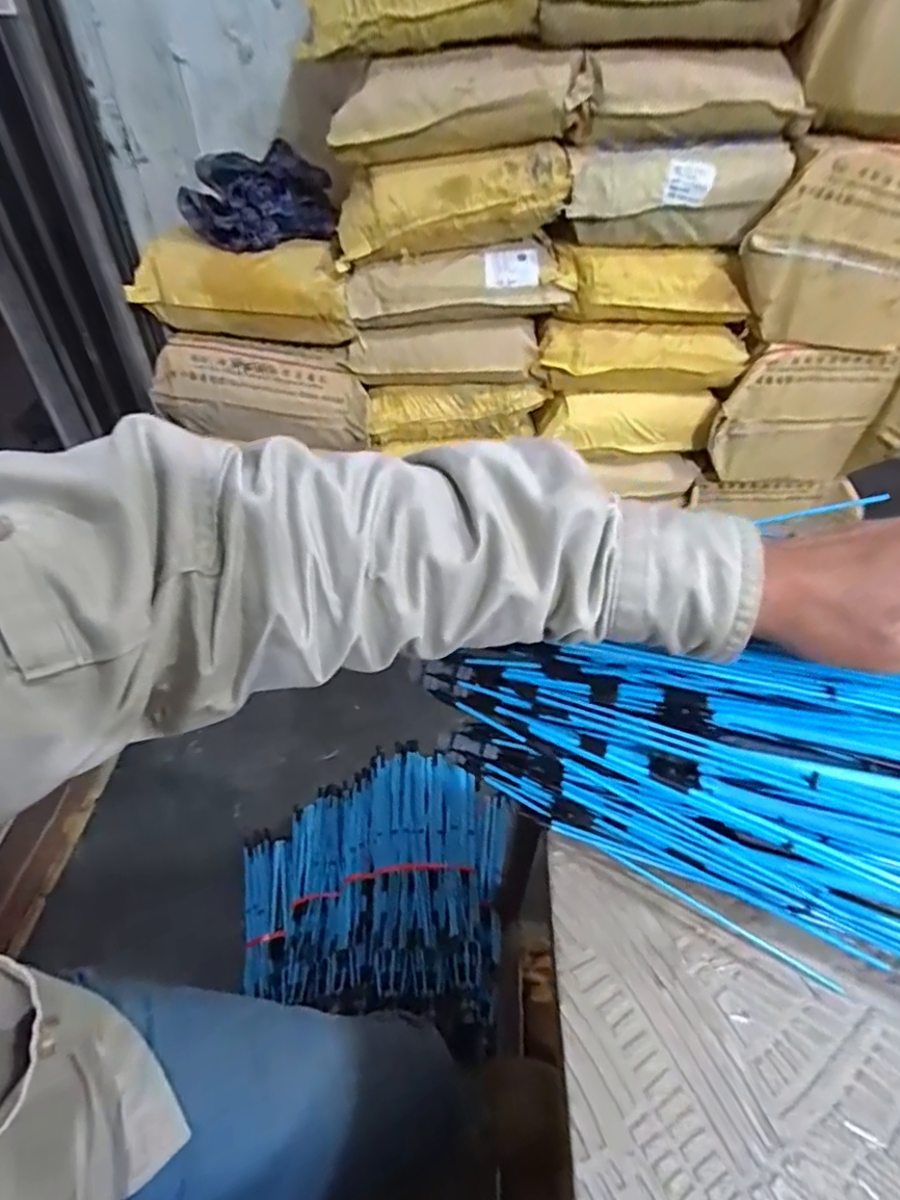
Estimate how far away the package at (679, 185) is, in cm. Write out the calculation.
Endpoints: (571, 187), (792, 175)
Real span ≈ 38.6 cm
Span in the image = √((792 - 571)² + (187 - 175)²) = 221 px
Focal length ≈ 590 px
Depth = focal length × real span / span in the image = 590 × 38.6 / 221 = 103.0 cm
